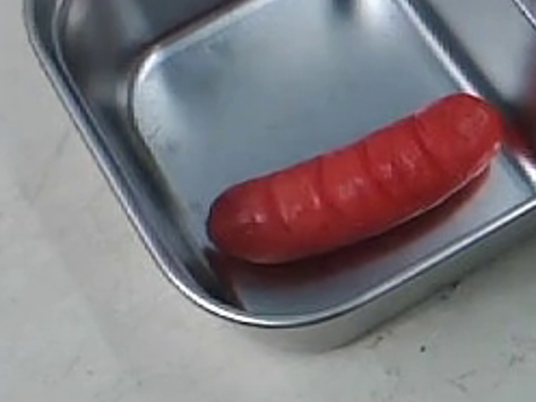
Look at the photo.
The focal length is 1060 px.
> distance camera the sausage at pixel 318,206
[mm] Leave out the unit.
312
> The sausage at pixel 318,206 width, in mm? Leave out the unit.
29
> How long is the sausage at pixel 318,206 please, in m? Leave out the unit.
0.095
